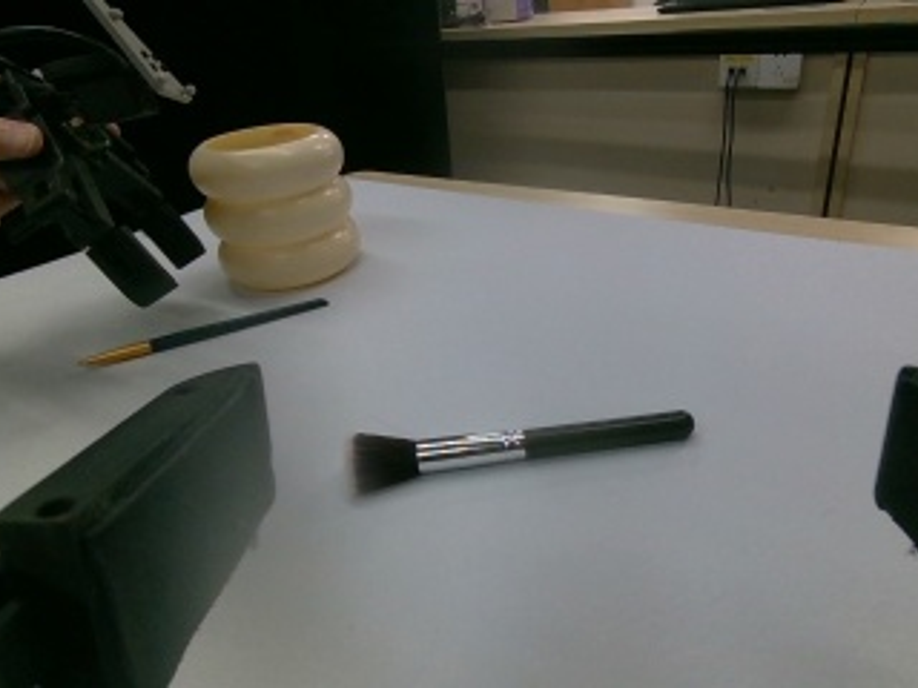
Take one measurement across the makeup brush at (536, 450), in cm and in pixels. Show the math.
Real span: about 14.0 cm
Endpoints: (353, 463), (680, 440)
Span in pixels = sqrt((680 - 353)^2 + (463 - 440)^2) = 328 px
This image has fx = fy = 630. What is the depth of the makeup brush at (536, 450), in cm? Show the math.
Depth = focal length * real span / span in pixels = 630 * 14.0 / 328 = 26.9 cm
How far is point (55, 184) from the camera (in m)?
0.31
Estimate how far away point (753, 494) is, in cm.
24.2
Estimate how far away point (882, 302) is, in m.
0.36
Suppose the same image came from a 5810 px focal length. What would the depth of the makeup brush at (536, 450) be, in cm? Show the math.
Depth = focal length * real span / span in pixels = 5810 * 14.0 / 328 = 248.0 cm
